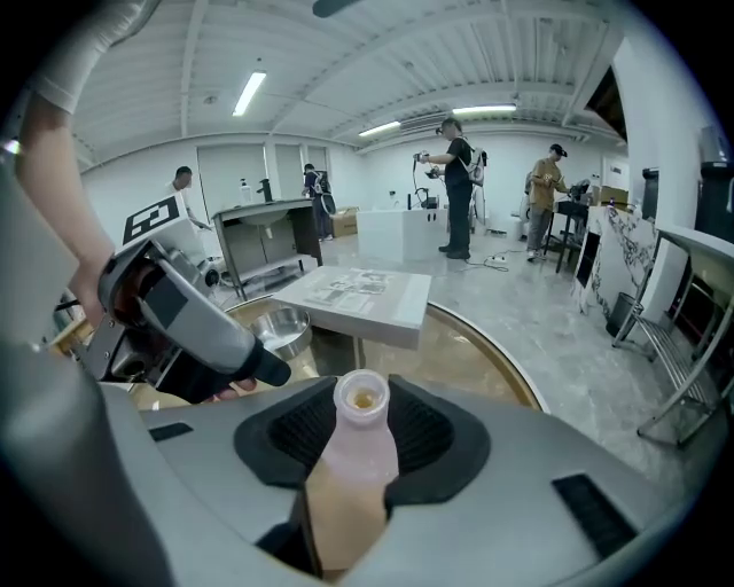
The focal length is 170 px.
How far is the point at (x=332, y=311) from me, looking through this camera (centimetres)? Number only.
25.4
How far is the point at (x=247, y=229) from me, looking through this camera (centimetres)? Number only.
141.9
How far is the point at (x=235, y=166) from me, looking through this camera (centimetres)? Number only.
292.8
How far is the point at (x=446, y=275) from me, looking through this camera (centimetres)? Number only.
155.5
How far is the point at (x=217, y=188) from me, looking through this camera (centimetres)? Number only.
279.4
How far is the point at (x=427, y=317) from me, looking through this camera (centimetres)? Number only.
31.5
